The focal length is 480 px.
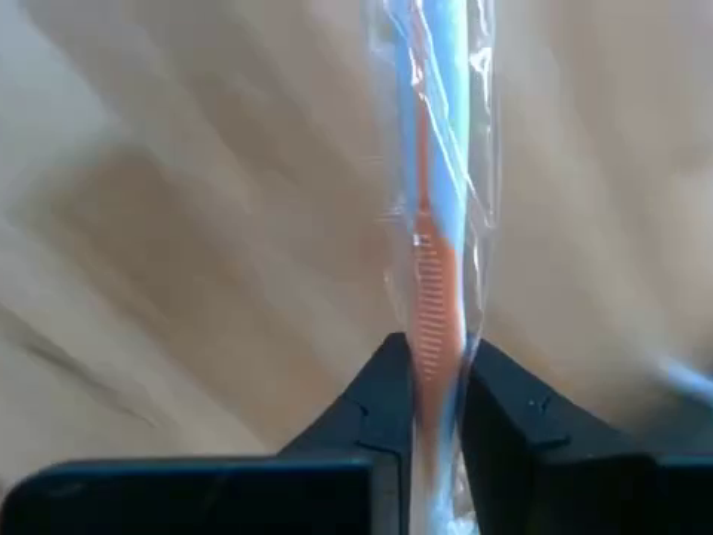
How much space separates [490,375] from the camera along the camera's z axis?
3.14 inches

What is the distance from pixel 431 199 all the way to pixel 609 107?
72 millimetres

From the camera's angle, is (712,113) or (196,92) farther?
(712,113)

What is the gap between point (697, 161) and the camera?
13.5 cm

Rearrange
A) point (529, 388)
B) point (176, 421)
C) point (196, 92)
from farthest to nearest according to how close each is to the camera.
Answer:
point (176, 421)
point (196, 92)
point (529, 388)

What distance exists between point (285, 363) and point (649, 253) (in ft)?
0.37

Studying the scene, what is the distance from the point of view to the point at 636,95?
0.12 m

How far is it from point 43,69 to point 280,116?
1.81 inches

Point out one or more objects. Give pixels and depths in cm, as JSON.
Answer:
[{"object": "orange wrapped toothbrush", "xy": [431, 223], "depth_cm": 8.9}]

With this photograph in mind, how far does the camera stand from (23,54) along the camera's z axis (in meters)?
0.10

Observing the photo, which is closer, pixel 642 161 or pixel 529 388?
pixel 529 388

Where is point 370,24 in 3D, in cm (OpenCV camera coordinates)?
(0.3, -5.5, 10.7)

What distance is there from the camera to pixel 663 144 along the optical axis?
0.429 ft

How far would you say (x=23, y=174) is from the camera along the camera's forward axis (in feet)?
0.34

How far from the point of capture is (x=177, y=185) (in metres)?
0.11

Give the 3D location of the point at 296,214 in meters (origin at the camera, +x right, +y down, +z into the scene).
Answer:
(-0.014, -0.013, 0.116)

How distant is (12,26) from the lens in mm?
95

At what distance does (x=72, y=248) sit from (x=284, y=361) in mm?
55
